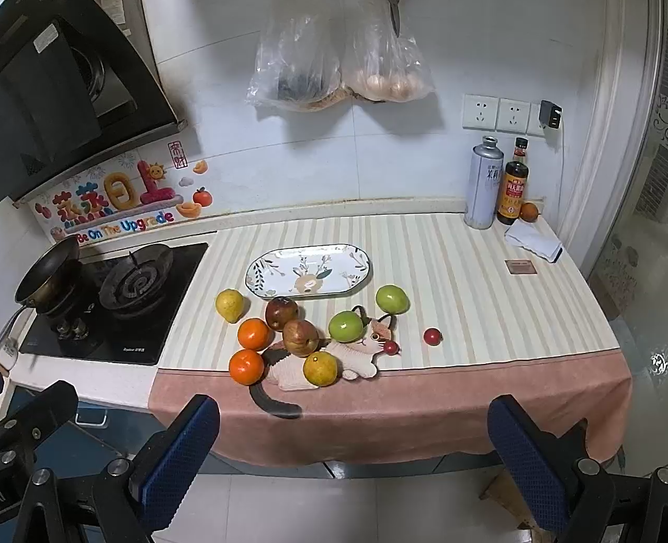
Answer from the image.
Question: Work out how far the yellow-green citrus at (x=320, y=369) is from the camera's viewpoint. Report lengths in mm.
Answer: Approx. 513mm.

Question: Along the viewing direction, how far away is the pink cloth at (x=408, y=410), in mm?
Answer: Approx. 484mm.

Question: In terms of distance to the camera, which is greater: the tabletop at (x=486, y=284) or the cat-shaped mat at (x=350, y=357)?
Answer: The tabletop.

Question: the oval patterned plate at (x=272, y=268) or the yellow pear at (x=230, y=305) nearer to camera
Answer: The yellow pear.

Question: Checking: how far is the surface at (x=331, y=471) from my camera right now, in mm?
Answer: Approx. 957mm.

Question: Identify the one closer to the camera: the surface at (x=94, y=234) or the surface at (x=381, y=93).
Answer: The surface at (x=381, y=93).

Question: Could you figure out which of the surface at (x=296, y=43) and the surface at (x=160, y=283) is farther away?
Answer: The surface at (x=160, y=283).

